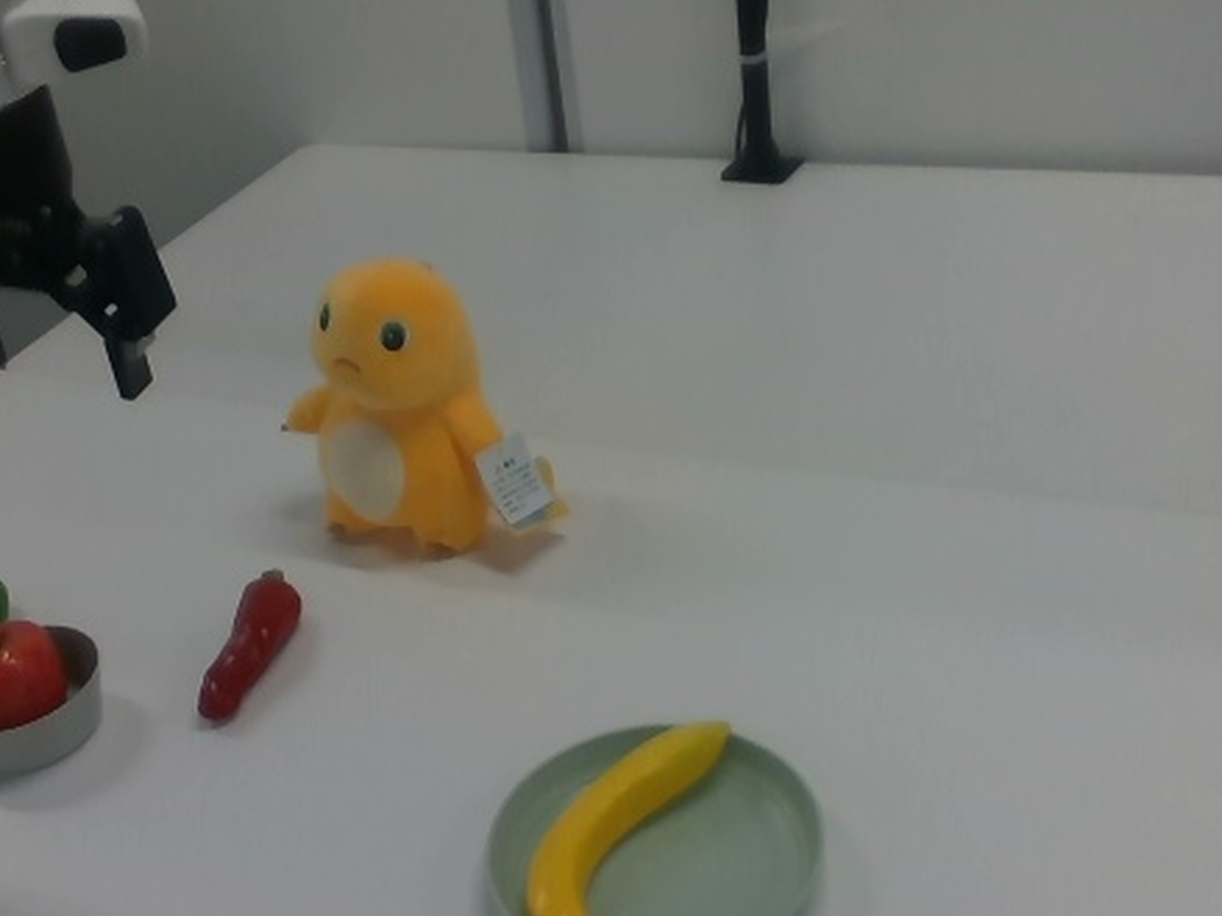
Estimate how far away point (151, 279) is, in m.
0.85
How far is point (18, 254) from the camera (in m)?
0.83
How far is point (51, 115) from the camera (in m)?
0.81
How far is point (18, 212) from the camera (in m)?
0.81
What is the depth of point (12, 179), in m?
0.80
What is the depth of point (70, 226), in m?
0.83
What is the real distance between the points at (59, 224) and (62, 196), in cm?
1.4
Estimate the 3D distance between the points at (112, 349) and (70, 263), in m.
0.05
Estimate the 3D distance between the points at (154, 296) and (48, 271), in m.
0.05
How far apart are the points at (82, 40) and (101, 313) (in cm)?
13.6
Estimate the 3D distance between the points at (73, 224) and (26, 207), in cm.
2.8
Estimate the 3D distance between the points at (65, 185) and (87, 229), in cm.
2.4
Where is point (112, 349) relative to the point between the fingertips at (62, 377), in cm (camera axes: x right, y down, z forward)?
3.8, -1.1, -4.4
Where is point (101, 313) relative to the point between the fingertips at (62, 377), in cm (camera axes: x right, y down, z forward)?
3.6, -2.7, -5.9
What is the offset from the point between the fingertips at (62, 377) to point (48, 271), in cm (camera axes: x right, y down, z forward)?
1.2, -4.7, -7.0
